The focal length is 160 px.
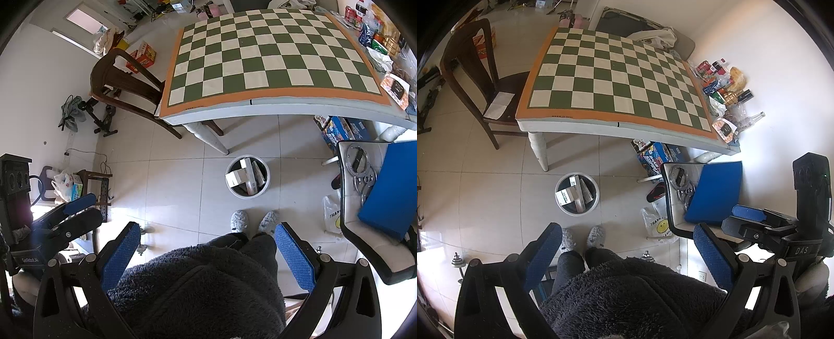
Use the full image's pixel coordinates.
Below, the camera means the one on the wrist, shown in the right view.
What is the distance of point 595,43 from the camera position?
0.581m

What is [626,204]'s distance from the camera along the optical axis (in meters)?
1.229

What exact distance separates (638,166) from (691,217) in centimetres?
65.9

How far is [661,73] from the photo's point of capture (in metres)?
0.687

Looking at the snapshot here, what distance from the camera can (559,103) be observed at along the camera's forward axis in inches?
17.31

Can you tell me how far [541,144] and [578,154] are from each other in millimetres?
540

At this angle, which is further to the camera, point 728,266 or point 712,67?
point 712,67

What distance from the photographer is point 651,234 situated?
1173 mm

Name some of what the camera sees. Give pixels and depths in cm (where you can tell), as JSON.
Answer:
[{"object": "glass bottle", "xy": [756, 117]}, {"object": "checkered table", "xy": [615, 78], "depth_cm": 55.6}, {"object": "plastic bag", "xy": [657, 224], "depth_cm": 117.6}, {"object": "dark wooden chair", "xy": [469, 78]}, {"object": "white round bin", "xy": [577, 193], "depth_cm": 84.7}, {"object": "white chair", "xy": [671, 203], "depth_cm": 88.4}]

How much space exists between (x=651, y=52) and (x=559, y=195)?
0.979 m

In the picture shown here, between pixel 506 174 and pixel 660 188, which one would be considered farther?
pixel 660 188

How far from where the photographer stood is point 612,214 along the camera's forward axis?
116.1 cm

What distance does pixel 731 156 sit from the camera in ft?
2.997

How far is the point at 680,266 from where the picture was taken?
128.3 cm

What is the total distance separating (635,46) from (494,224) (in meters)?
1.449

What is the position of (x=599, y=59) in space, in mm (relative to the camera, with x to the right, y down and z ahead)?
(-119, -515, 556)

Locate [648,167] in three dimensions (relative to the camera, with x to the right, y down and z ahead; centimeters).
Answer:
(17.7, -7.7, 129.2)
